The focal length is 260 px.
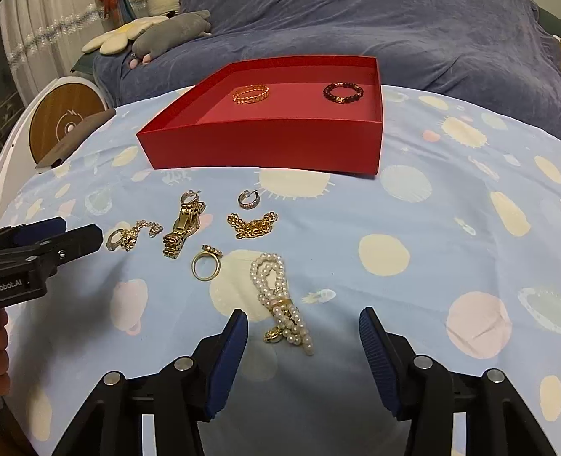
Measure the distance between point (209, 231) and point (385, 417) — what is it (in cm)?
16.9

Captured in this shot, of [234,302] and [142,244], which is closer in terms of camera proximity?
[234,302]

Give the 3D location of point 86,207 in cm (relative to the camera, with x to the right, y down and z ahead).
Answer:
(-23.7, -2.9, 25.0)

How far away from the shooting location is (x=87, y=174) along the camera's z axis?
12.16 inches

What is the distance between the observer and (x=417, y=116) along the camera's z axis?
27.1 centimetres

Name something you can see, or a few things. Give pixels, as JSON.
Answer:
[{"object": "pearl bracelet", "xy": [283, 305]}]

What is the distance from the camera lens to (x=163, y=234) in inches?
7.78

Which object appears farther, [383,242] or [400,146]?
[400,146]

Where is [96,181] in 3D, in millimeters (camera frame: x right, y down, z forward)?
(-254, -68, 286)

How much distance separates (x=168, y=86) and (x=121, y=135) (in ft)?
2.287

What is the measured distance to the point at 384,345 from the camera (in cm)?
8.3

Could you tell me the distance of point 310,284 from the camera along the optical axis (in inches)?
5.97

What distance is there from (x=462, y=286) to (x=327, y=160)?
0.139 metres

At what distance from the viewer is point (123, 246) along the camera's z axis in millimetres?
197

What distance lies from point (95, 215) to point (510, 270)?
1.271 ft

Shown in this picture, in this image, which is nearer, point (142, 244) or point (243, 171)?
point (142, 244)

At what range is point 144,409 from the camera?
61 mm

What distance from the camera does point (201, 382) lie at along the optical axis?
70mm
